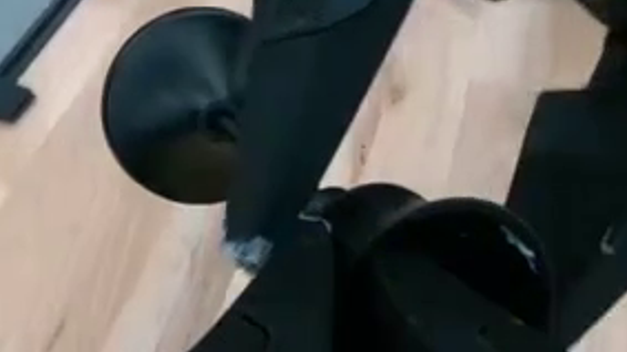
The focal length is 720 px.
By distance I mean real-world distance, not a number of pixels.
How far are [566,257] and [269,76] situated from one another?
0.065m

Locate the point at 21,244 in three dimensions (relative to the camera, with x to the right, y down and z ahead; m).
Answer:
(-0.156, 0.037, 0.375)

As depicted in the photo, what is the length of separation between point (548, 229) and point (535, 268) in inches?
1.69

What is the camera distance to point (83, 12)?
499 mm

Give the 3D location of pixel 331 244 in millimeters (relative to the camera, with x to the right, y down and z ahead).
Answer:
(2, 9, 96)

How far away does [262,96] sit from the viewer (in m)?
0.109

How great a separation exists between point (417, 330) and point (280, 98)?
46 mm

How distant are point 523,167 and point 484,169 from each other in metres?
0.259

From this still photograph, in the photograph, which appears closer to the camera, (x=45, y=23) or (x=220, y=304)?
(x=220, y=304)

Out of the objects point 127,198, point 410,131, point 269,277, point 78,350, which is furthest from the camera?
point 410,131

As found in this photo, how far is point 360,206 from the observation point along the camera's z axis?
107mm

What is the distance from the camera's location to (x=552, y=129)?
0.522 feet

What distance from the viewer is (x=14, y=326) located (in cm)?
34.5

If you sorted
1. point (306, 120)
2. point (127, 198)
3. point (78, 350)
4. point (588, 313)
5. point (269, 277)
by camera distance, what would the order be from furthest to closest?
point (127, 198), point (78, 350), point (588, 313), point (306, 120), point (269, 277)

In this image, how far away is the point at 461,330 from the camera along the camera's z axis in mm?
71

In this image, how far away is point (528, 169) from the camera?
0.513ft

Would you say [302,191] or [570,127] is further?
[570,127]

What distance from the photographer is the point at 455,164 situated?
0.414m

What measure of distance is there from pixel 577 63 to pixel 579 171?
0.352 meters

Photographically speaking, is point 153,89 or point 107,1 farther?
point 107,1

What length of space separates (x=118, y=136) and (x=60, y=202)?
10.92 inches

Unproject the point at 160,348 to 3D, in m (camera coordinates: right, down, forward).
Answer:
(-0.073, 0.081, 0.340)

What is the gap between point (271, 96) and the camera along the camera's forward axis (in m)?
0.107
